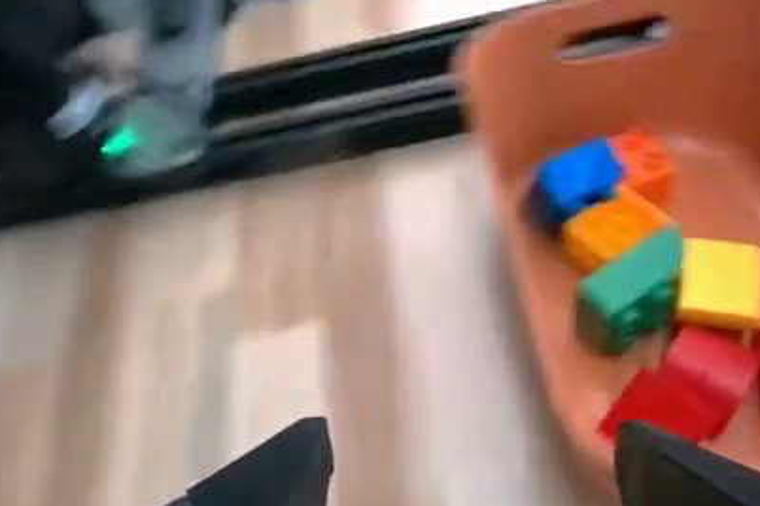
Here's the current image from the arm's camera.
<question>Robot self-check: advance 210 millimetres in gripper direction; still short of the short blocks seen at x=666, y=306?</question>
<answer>No.</answer>
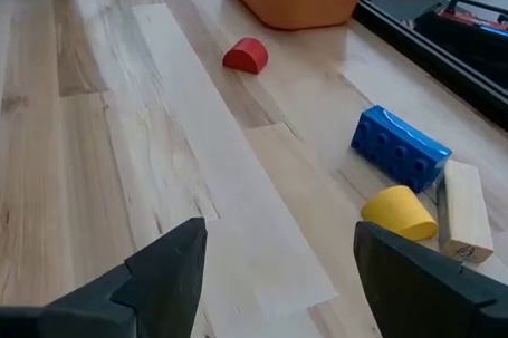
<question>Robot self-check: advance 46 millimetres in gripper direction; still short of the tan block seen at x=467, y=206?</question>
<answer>Yes.</answer>
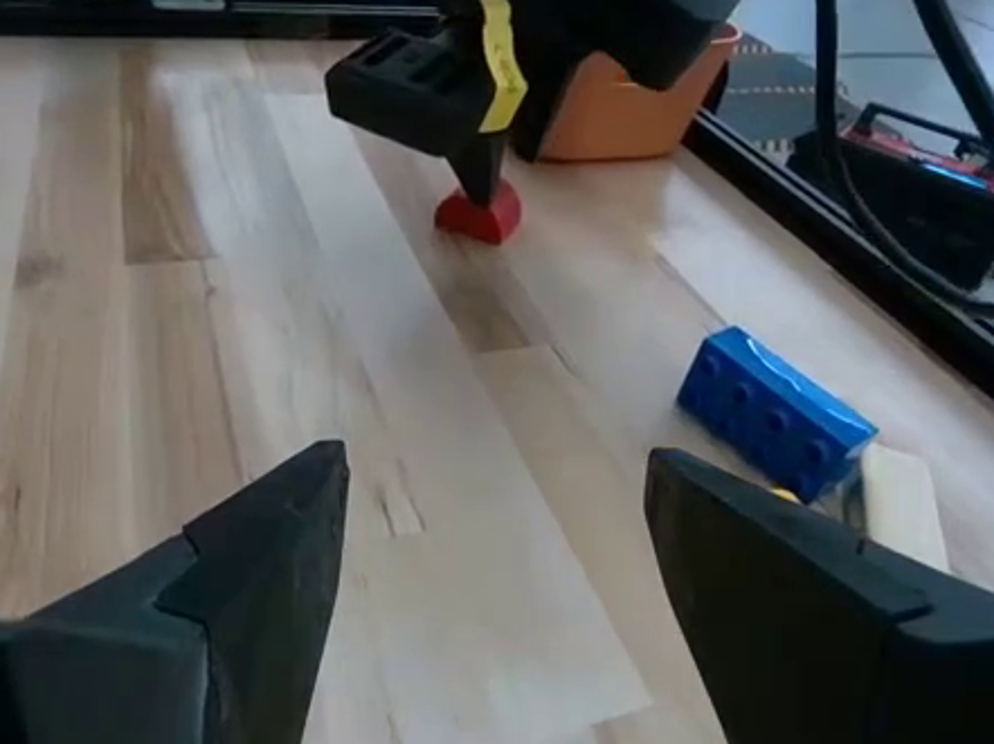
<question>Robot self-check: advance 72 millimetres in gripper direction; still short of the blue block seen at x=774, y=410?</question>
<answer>Yes.</answer>
